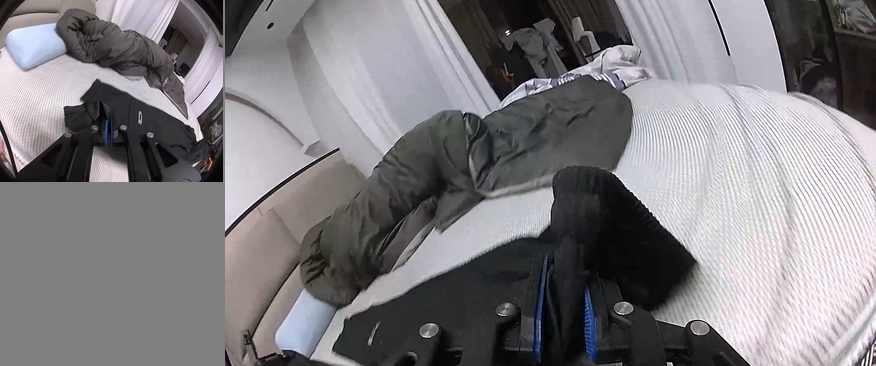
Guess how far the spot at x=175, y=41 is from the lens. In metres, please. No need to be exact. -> Approximately 2.37 meters.
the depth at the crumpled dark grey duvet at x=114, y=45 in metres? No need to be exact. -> Approximately 0.45 meters.
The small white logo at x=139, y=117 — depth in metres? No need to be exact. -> Approximately 0.34 meters.
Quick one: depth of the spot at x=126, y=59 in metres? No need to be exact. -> Approximately 0.51 meters.
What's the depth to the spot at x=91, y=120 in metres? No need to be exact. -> Approximately 0.12 meters.
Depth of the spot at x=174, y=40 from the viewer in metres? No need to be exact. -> Approximately 2.36 meters.
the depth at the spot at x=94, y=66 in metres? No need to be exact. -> Approximately 0.51 meters.
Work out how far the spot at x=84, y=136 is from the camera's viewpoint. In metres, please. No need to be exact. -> Approximately 0.06 meters.
